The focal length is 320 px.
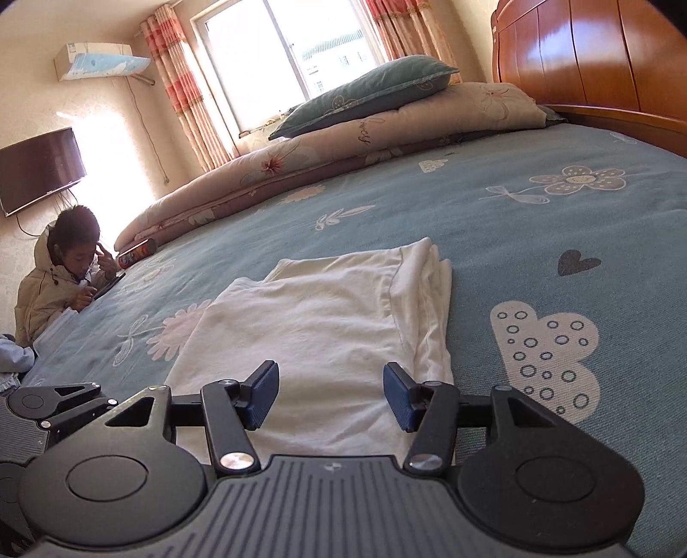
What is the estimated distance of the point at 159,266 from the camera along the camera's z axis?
32.49 inches

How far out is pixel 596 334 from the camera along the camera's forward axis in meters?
0.147

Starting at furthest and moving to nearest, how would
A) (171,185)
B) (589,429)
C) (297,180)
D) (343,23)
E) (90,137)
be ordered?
(171,185) > (343,23) > (90,137) > (297,180) > (589,429)

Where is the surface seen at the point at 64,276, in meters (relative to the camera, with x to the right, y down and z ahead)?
(-0.985, -0.062, 0.859)

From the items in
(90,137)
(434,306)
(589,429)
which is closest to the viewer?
(589,429)

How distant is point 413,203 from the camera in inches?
18.84

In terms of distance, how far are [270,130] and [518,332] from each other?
9.126 feet

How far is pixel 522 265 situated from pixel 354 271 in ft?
0.488

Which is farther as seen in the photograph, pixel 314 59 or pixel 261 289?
pixel 314 59

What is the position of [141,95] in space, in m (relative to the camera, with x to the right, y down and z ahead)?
(-1.806, -1.869, 2.168)

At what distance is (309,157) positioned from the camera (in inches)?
38.28

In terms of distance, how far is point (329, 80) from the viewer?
2.248 metres

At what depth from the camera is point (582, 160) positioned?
395 mm

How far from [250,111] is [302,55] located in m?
0.702

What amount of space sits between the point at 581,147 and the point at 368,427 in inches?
26.70

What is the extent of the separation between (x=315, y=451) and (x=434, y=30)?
102.60 inches

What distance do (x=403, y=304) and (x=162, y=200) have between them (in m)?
1.362

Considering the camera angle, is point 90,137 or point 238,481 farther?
point 90,137

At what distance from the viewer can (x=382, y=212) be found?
19.16 inches

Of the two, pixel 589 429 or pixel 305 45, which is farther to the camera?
pixel 305 45

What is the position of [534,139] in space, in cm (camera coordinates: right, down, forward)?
(50.5, -38.8, 62.0)

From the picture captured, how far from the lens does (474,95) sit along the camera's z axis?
79.3cm

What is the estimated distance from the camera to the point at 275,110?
2464 millimetres
